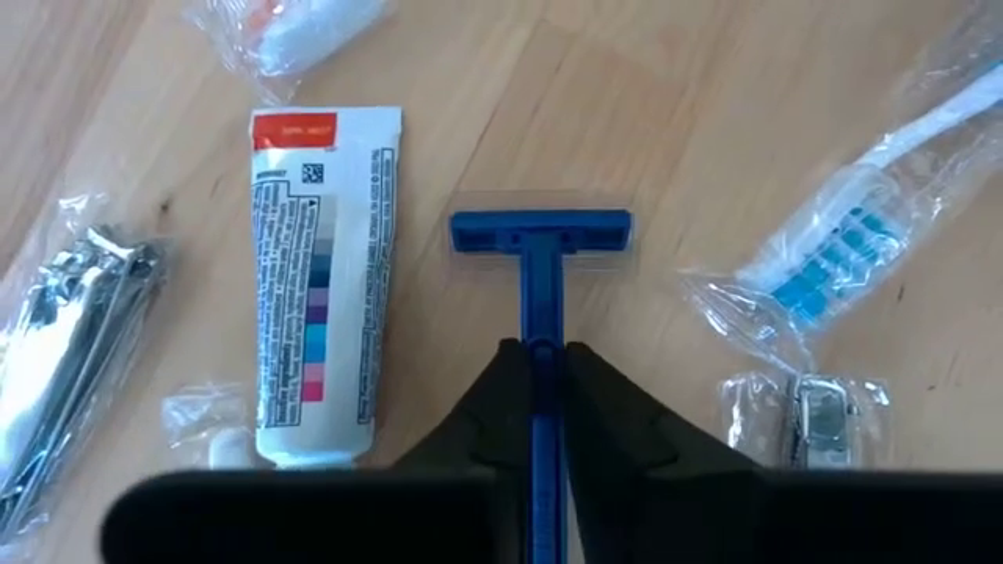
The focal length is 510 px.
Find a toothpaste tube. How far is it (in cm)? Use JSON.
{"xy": [306, 282], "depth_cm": 11.0}
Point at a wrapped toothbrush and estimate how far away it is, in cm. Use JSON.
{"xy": [856, 235], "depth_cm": 10.7}
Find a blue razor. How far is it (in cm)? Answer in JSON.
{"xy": [539, 249], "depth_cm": 11.5}
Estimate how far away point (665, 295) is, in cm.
12.1
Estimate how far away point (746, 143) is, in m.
0.123
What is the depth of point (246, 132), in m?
0.128
